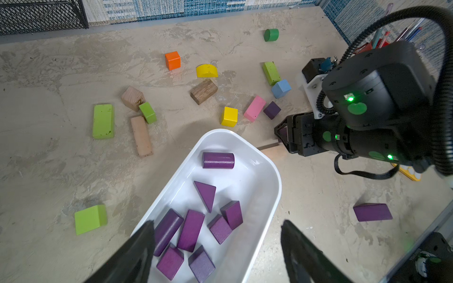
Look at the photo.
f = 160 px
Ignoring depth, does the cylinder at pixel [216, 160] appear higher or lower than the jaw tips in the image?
higher

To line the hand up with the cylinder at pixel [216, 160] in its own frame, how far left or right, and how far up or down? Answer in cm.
left by 0.5 centimetres; down by 8.0 centimetres

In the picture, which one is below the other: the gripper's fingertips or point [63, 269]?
point [63, 269]

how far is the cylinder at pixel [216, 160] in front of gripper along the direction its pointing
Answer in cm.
approximately 18.0 centimetres

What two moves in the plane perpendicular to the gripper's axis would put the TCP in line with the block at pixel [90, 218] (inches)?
left by 7.3 inches; down by 4.5 inches

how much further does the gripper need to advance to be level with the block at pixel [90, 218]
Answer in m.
approximately 0.092 metres

